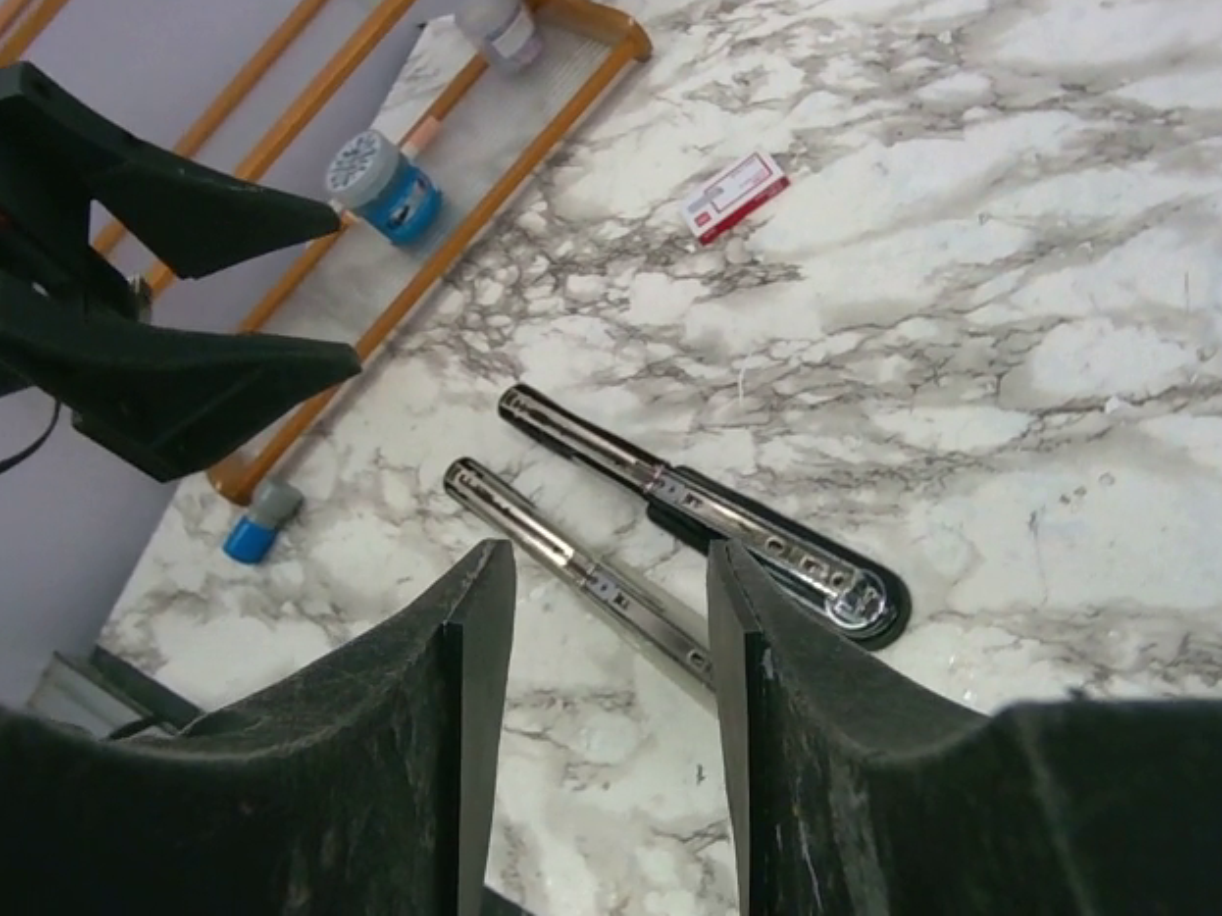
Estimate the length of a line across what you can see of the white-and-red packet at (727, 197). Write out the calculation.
Actual size: about 6.7 cm
Edge pixels: (689, 225), (775, 163)
Size in the image = sqrt((775 - 689)^2 + (225 - 163)^2) = 106 px
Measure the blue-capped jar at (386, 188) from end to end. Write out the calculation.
Actual size: about 8.8 cm
Edge pixels: (338, 153), (431, 221)
Size in the image = sqrt((431 - 338)^2 + (221 - 153)^2) = 115 px
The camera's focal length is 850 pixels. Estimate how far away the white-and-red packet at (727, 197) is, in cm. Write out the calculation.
Distance = focal length * actual size / size in the image = 850 * 6.7 / 106 = 53.7 cm
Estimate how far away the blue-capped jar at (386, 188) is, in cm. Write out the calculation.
Distance = focal length * actual size / size in the image = 850 * 8.8 / 115 = 65.0 cm
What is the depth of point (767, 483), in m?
0.460
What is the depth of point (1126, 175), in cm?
43.0
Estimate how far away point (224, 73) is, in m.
0.769
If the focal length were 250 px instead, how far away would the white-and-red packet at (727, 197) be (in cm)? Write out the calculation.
Distance = focal length * actual size / size in the image = 250 * 6.7 / 106 = 15.8 cm
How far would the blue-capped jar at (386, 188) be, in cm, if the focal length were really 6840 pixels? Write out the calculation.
Distance = focal length * actual size / size in the image = 6840 * 8.8 / 115 = 523.4 cm
